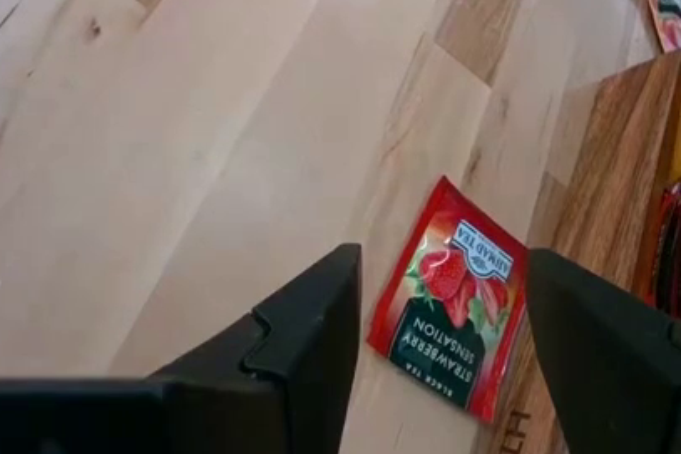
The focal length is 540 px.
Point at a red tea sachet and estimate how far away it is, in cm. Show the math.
Location: (454, 299)
Edges: (423, 382), (500, 228)
Size in the image = √((500 - 423)² + (382 - 228)²) = 172 px
Actual size ≈ 7.3 cm
Depth = focal length × actual size / size in the image = 540 × 7.3 / 172 = 22.9 cm
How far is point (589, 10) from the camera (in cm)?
32.3
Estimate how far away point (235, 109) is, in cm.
18.5
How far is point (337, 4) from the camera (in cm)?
21.9
